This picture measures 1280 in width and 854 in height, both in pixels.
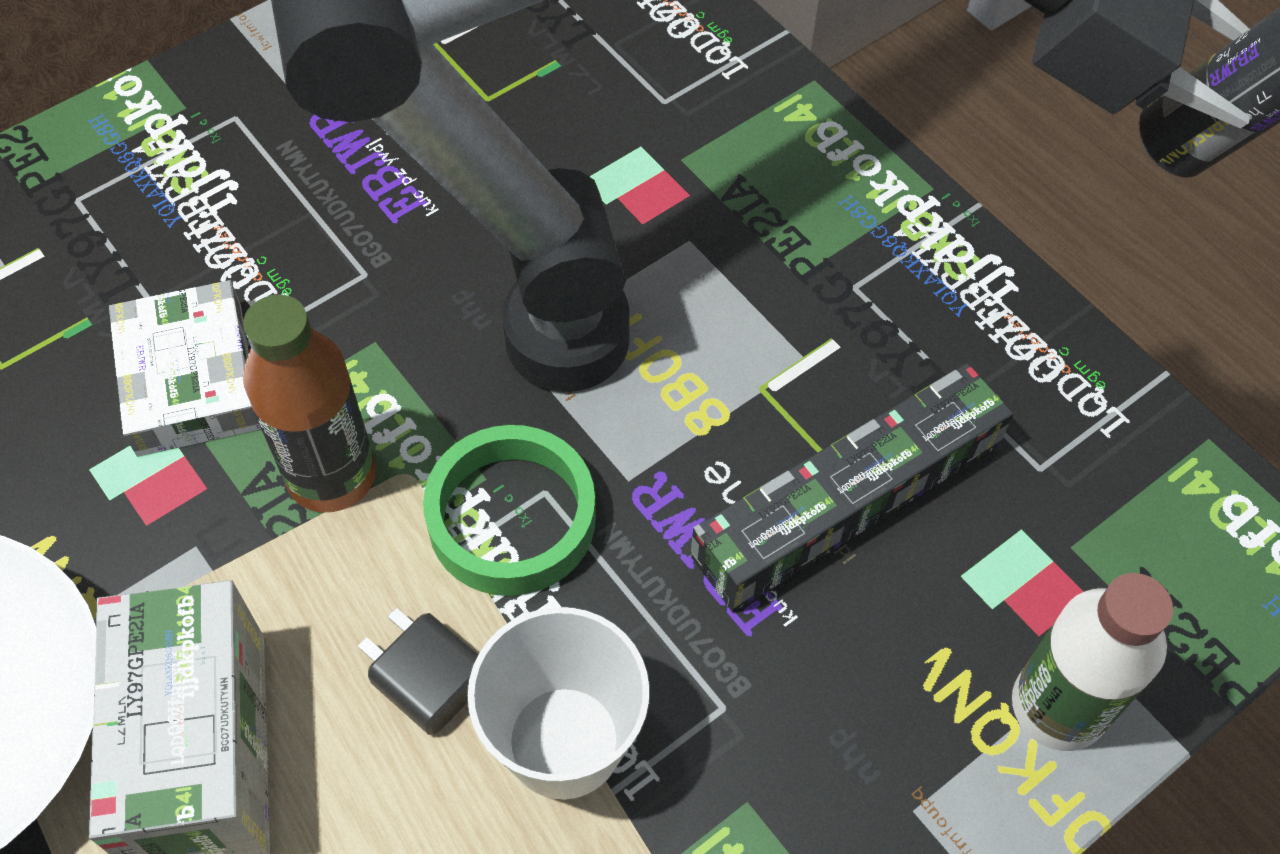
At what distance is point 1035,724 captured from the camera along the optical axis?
2.445 ft

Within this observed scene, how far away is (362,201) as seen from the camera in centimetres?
93.0

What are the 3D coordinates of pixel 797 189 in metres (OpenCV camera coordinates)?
(0.102, -0.153, 0.939)

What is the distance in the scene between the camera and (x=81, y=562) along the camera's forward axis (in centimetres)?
80.2

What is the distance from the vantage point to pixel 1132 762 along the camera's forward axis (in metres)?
0.75

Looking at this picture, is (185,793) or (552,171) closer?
(185,793)

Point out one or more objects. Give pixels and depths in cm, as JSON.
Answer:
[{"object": "box", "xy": [181, 368], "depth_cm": 83.2}]

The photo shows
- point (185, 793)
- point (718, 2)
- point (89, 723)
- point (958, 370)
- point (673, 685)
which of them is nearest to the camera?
point (185, 793)

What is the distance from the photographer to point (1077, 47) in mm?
775

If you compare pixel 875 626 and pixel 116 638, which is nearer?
pixel 116 638

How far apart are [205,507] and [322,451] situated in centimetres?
10.4

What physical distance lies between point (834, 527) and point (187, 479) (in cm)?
36.6

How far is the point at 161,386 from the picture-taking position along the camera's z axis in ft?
2.71

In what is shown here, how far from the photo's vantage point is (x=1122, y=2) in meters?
0.76

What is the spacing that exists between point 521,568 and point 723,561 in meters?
0.11

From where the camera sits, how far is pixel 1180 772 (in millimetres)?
1645

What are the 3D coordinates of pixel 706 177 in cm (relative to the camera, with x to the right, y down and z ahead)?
(4.3, -16.2, 94.3)

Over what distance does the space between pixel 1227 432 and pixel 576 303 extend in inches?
15.36
